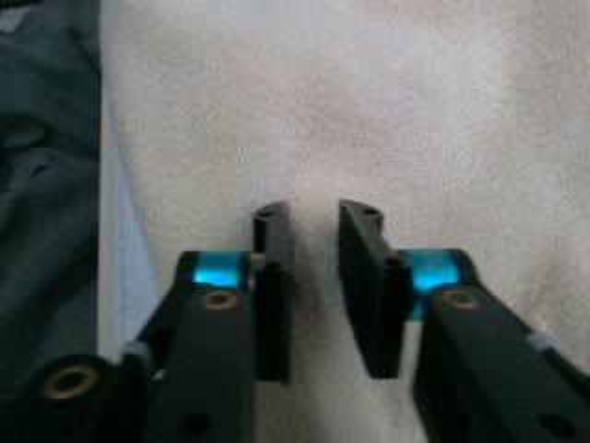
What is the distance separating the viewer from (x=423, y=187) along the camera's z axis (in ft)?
0.448

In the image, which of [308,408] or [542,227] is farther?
[542,227]

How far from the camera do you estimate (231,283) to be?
0.078m

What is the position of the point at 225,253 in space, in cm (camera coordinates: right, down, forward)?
(-1.4, 0.7, 8.3)

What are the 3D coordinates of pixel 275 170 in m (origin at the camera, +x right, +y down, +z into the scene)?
(-0.006, -0.016, 0.128)

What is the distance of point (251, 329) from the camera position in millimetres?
62

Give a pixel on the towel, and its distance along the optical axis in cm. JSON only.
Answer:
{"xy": [436, 111], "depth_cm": 15.2}

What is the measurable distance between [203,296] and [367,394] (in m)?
0.057

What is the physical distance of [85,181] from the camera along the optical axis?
221mm

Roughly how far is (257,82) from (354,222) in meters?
0.074

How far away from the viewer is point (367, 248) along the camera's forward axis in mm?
84

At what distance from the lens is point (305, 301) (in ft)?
0.356

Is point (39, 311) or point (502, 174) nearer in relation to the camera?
point (502, 174)

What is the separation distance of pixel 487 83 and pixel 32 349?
22.1 cm

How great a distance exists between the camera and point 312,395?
99mm

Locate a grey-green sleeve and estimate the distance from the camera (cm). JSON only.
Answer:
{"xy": [2, 229], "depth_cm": 20.1}

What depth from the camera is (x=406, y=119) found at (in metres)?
0.148

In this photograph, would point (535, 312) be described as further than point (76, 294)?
No

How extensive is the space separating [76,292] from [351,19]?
0.573 feet
